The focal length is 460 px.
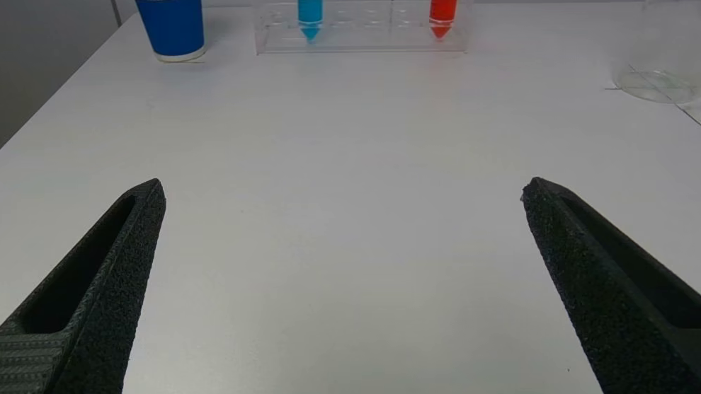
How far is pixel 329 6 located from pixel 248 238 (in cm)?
37.4

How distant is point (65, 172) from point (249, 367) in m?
0.238

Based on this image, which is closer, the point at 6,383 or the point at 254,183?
the point at 6,383

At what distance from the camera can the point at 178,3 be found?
46.2cm

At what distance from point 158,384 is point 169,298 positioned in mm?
53

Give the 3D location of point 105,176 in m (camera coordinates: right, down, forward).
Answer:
(-0.193, -0.016, 0.343)

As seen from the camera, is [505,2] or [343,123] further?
[505,2]

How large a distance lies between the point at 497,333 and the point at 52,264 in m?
0.270

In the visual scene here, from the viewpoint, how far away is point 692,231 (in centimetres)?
31.5

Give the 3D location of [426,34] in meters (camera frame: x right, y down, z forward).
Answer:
(0.086, -0.187, 0.537)

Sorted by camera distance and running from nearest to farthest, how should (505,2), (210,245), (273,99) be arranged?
(210,245)
(273,99)
(505,2)

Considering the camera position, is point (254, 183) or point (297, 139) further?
point (297, 139)

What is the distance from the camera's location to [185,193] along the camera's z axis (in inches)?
12.93

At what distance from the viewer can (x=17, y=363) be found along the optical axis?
63 millimetres

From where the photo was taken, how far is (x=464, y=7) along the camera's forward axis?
1.719ft

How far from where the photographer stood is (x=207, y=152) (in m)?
0.369

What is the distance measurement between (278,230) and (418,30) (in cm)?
34.2

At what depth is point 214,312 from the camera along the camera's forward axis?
0.250 m

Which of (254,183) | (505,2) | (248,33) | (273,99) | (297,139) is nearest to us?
(254,183)

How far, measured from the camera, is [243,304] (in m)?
0.255

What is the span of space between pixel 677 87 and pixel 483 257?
306 mm

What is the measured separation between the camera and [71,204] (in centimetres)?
31.7

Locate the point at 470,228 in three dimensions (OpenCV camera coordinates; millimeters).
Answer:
(78, 21, 309)
